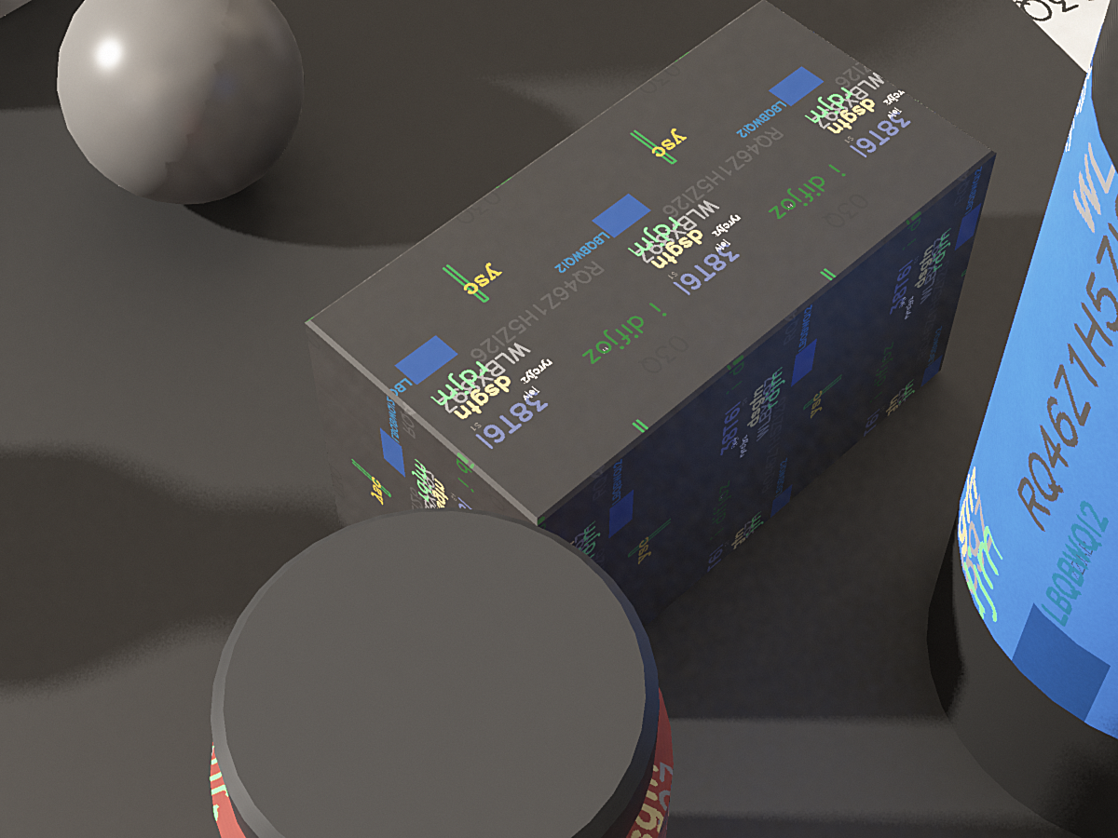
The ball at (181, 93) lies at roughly 0.43 m from the camera.
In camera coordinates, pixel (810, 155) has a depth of 0.38 m.
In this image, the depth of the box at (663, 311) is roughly 0.36 m.
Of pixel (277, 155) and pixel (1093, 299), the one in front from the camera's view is pixel (1093, 299).
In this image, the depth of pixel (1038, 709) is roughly 0.35 m.
